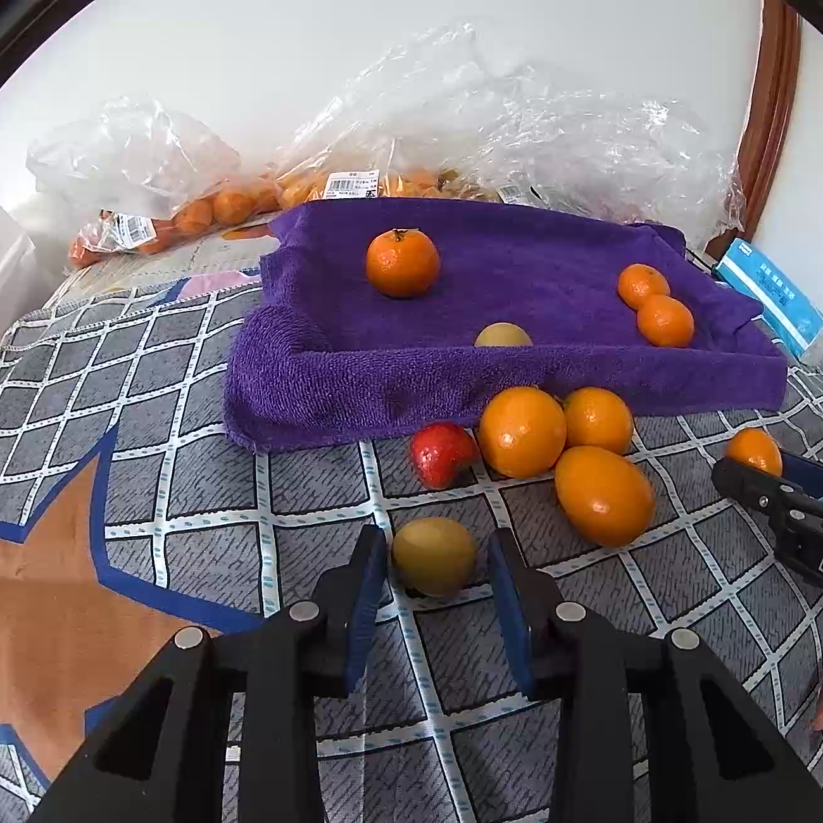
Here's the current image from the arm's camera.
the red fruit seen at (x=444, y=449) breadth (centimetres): 2
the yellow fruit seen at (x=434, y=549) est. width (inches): 1
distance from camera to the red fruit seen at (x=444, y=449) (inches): 5
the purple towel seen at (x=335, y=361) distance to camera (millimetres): 123
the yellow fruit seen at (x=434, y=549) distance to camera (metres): 0.11
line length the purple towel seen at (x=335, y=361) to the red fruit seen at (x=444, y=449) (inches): 2
